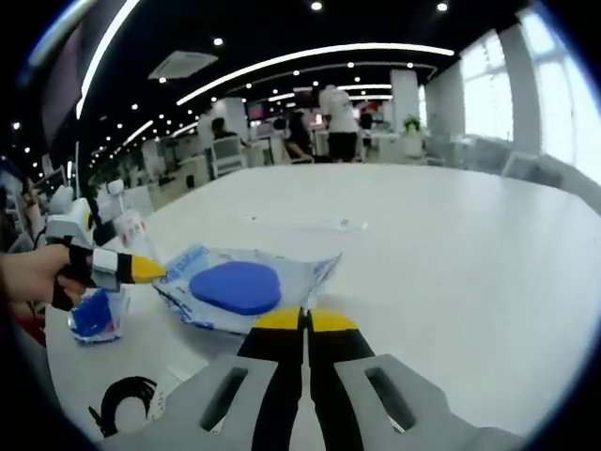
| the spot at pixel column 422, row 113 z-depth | 394.2 cm. |
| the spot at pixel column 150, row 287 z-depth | 24.1 cm. |
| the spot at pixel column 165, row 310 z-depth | 20.0 cm. |
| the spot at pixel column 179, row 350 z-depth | 14.8 cm. |
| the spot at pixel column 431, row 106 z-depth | 366.2 cm. |
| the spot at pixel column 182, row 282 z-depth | 18.1 cm. |
